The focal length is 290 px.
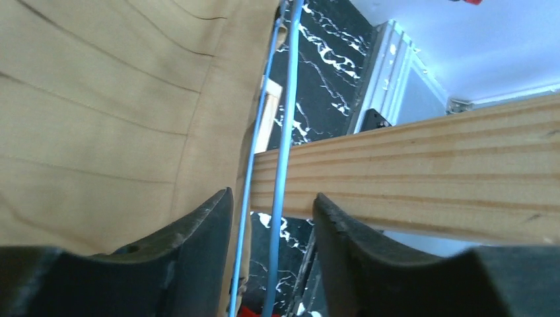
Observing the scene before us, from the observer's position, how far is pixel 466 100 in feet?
2.117

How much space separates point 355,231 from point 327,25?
41.9 cm

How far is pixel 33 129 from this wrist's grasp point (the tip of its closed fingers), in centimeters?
16.0

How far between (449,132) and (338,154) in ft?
0.191

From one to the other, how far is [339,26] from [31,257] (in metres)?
0.492

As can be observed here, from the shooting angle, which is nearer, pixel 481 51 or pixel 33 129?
pixel 33 129

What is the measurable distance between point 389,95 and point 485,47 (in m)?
0.198

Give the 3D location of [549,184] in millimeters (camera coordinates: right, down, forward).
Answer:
(78, 7, 80)

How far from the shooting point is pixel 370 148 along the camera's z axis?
0.458 ft

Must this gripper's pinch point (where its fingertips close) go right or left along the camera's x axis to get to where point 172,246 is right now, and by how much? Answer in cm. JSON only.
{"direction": "left", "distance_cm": 2.5}

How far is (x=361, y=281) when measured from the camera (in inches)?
2.57

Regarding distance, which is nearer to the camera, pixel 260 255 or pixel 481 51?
pixel 260 255

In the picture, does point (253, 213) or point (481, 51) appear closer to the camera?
point (253, 213)

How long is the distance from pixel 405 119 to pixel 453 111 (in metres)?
0.196

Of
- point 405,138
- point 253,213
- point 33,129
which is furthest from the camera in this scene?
point 253,213

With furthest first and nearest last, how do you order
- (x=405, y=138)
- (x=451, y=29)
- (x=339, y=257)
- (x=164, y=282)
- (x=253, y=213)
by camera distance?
(x=451, y=29) → (x=253, y=213) → (x=405, y=138) → (x=339, y=257) → (x=164, y=282)

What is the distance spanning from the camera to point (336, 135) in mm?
430

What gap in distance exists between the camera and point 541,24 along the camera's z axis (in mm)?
445

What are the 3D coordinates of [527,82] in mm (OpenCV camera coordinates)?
(493, -153, 550)

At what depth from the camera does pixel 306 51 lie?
40.7 centimetres

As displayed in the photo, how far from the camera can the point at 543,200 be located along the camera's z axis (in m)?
0.080

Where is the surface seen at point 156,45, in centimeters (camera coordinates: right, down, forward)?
(-9.7, -9.5, 23.2)

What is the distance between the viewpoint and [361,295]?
0.065 meters

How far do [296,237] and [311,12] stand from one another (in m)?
0.322

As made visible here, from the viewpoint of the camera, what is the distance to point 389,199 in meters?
0.122

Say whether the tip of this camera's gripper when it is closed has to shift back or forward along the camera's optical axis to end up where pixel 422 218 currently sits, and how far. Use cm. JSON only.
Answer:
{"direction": "back", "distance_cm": 4.3}

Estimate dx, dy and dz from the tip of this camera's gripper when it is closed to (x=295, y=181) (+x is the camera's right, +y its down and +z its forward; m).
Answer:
(0.015, -0.005, 0.031)
